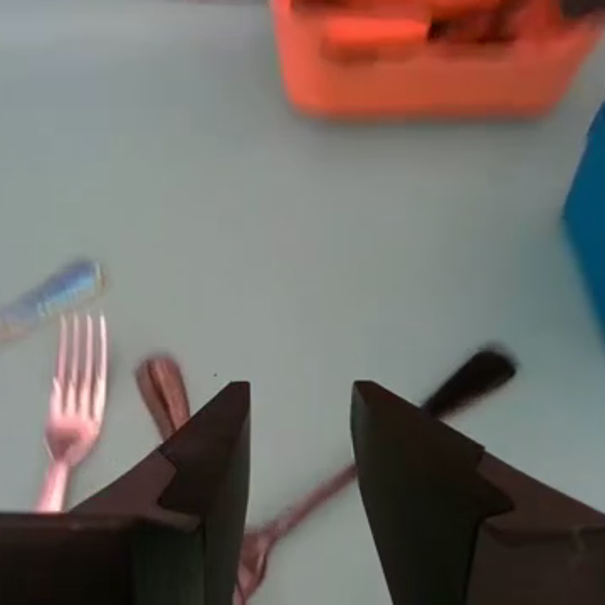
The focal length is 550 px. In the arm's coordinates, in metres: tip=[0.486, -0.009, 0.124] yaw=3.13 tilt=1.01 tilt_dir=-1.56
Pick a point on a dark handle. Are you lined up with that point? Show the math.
Dark handle: pixel (469, 373)
Where the gripper would land if lowered vertically: (285, 557)
Error right in the image ≈ 0.087 m
Error up in the image ≈ 0.076 m
Image right, in the arm's axes = (cos(yaw), sin(yaw)) = (cos(3.13), sin(3.13)) = (-1.000, 0.012)
Image up, in the arm's axes = (-sin(yaw), cos(yaw)) = (-0.012, -1.000)
Move = error right · image right + error up · image up = 0.087 · (-1.000, 0.012) + 0.076 · (-0.012, -1.000) = (-0.088, -0.075) m
Target = tip + move = (0.486, -0.009) + (-0.088, -0.075) = (0.398, -0.084) m
Distance to move = √((-0.088)² + (-0.075)²) = 0.116 m
Lined up (within 0.02 m)? 0.116 ≥ 0.02, so no
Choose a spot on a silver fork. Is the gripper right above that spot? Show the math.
Silver fork: pixel (74, 397)
Where the gripper would land if lowered vertically: (285, 557)
Error right in the image ≈ -0.094 m
Error up in the image ≈ 0.068 m
Image right, in the arm's axes = (cos(yaw), sin(yaw)) = (cos(3.13), sin(3.13)) = (-1.000, 0.012)
Image up, in the arm's axes = (-sin(yaw), cos(yaw)) = (-0.012, -1.000)
Move = error right · image right + error up · image up = -0.094 · (-1.000, 0.012) + 0.068 · (-0.012, -1.000) = (0.093, -0.069) m
Target = tip + move = (0.486, -0.009) + (0.093, -0.069) = (0.579, -0.078) m
Distance to move = √(0.093² + (-0.069)²) = 0.116 m
Lined up (within 0.02 m)? 0.116 ≥ 0.02, so no
